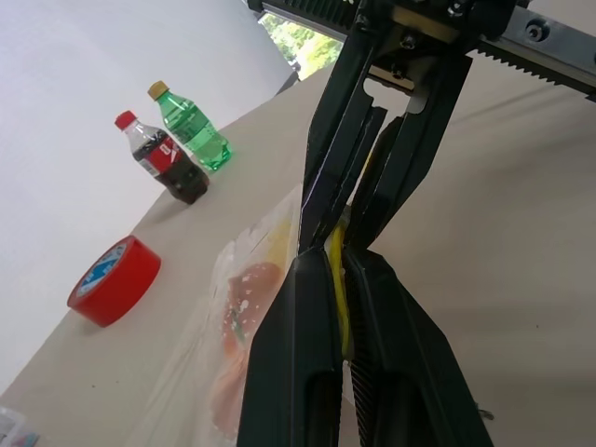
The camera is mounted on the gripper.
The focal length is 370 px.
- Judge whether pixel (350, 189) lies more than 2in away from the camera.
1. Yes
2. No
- 1
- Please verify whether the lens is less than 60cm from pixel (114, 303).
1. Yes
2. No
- 1
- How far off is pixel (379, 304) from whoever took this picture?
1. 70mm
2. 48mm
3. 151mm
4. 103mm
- 1
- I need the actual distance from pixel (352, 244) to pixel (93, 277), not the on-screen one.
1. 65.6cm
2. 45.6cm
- 2
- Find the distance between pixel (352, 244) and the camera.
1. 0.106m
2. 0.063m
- 1
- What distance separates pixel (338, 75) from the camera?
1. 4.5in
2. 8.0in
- 1
